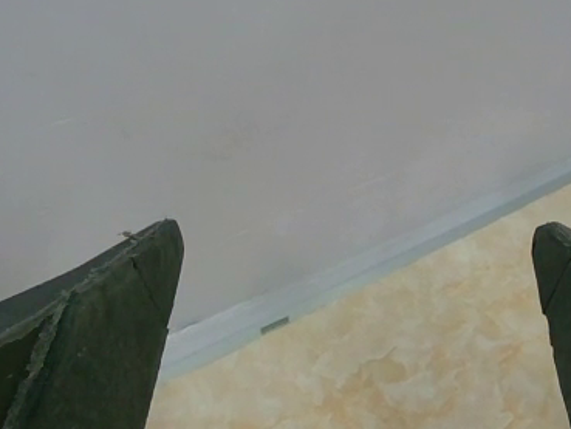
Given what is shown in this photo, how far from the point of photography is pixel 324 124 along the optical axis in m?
0.451

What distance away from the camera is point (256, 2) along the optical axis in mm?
355

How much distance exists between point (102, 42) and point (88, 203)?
0.368ft

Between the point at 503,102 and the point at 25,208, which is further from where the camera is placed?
the point at 503,102

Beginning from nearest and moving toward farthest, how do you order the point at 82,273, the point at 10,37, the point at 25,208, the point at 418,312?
1. the point at 82,273
2. the point at 10,37
3. the point at 25,208
4. the point at 418,312

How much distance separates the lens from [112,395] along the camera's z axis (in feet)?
0.384

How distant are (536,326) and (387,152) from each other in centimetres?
20.2

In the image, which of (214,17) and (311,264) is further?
(311,264)

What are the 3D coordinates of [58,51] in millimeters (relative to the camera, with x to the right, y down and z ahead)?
(-118, -85, 323)

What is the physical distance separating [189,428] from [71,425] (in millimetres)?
397

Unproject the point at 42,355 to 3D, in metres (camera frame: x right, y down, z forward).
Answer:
(-0.034, 0.020, 0.092)

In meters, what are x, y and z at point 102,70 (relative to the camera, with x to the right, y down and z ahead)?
(-0.100, -0.080, 0.342)

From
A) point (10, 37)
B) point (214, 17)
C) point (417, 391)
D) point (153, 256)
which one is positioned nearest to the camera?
point (153, 256)

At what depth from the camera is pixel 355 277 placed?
0.565m

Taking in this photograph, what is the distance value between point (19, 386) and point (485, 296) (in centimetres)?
50.9

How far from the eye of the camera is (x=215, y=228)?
1.538 ft

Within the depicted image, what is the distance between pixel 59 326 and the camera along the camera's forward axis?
0.097m

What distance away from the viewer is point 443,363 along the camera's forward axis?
19.73 inches

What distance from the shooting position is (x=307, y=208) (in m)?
0.504

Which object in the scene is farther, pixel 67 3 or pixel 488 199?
pixel 488 199

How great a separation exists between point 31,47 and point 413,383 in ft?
1.199

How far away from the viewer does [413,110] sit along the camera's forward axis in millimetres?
487

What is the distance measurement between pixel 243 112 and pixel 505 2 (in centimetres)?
23.0
